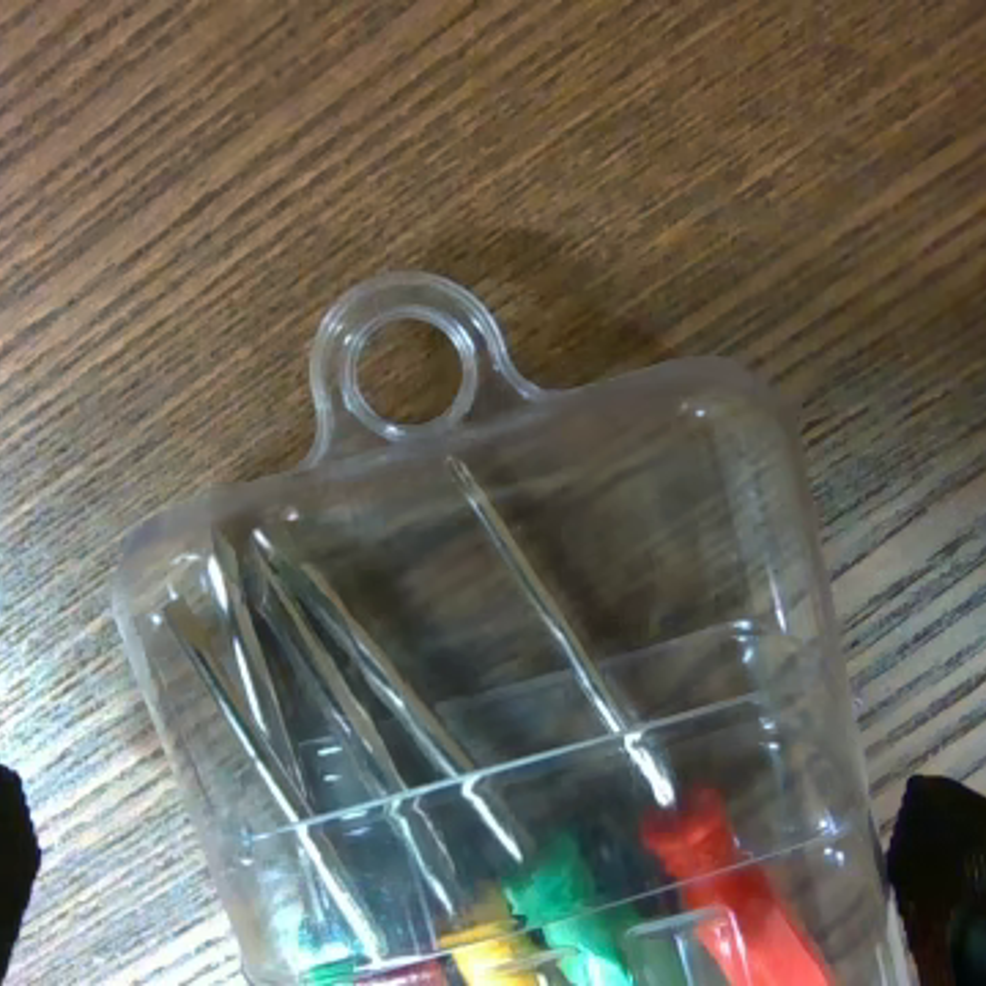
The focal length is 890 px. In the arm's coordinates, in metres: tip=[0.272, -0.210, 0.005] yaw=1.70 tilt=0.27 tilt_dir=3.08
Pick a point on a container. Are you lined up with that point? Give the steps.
Container: pixel (483, 647)
Spot straight below the gripper: (458, 755)
Error right in the image ≈ 0.003 m
Error up in the image ≈ 0.014 m
Image right, in the arm's axes = (cos(yaw), sin(yaw)) = (cos(1.70), sin(1.70)) = (-0.129, 0.992)
Image up, in the arm's axes = (-sin(yaw), cos(yaw)) = (-0.992, -0.129)
Move = error right * image right + error up * image up = 0.003 * (-0.129, 0.992) + 0.014 * (-0.992, -0.129) = (-0.014, 0.001) m
Target = tip + move = (0.272, -0.210) + (-0.014, 0.001) = (0.258, -0.209) m
Distance to move = sqrt((-0.014)^2 + 0.001^2) = 0.014 m
Lined up (within 0.02 m)? 0.014 < 0.02, so yes
